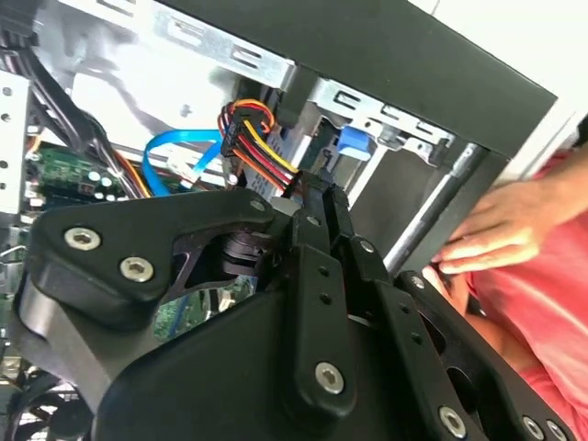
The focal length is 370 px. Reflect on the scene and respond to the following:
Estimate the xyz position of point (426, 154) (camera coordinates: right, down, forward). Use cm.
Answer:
(7.3, -3.5, 19.8)

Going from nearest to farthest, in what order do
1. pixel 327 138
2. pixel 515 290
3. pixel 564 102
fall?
pixel 327 138 → pixel 564 102 → pixel 515 290

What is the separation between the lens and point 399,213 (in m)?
0.236

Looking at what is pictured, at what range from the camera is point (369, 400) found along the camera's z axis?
7.0 cm

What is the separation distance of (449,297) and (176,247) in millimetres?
469

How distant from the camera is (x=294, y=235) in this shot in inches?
4.21

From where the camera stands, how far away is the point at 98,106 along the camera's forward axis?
290mm

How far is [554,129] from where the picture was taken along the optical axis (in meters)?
0.429

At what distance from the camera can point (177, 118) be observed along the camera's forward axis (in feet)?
1.022

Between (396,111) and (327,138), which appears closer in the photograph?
(396,111)

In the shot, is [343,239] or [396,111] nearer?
[343,239]

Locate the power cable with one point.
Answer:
(255, 141)

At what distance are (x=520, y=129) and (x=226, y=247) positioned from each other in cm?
16.4

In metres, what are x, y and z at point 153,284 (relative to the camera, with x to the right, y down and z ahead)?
(-0.026, 0.012, 0.068)

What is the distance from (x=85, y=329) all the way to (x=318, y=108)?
152 millimetres

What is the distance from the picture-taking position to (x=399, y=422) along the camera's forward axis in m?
0.068

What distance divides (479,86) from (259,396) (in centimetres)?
16.4

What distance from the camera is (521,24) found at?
34.0 centimetres
